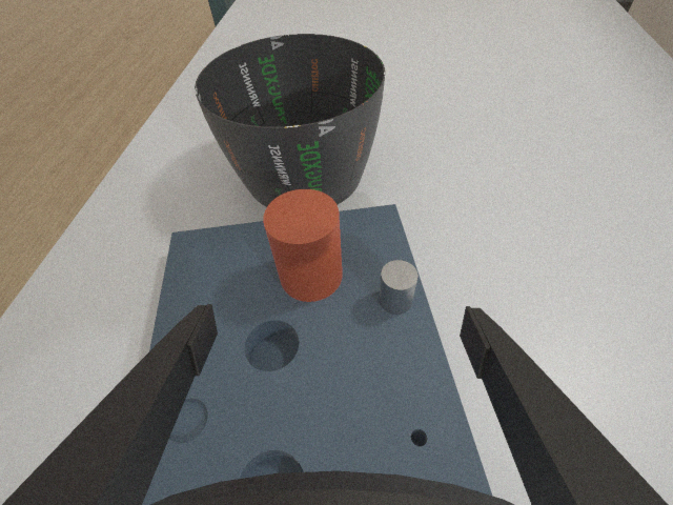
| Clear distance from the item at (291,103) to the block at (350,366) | 1.7 centimetres |
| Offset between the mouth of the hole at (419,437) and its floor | 1.1 centimetres |
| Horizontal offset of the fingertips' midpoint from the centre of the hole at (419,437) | 3.8 centimetres |
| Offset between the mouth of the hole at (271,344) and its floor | 1.7 centimetres |
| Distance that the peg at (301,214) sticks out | 5.6 centimetres |
